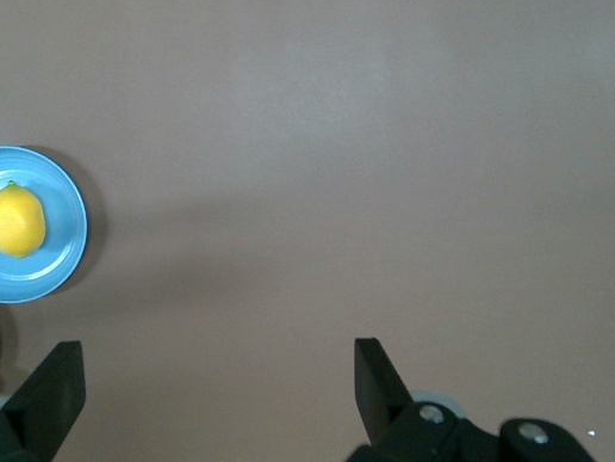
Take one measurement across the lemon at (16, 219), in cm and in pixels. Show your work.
Actual span ≈ 8.5 cm
Endpoints: (16, 185), (16, 257)
Span in the image = 257 - 185 = 72 px
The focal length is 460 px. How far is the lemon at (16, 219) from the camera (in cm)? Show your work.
Distance from the camera = focal length · actual span / span in the image = 460 · 8.5 / 72 = 54.3 cm
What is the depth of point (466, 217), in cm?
60.4
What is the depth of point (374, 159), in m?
0.597
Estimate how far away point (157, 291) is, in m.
0.602
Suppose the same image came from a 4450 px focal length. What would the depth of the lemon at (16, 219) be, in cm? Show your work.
Distance from the camera = focal length · actual span / span in the image = 4450 · 8.5 / 72 = 525.3 cm
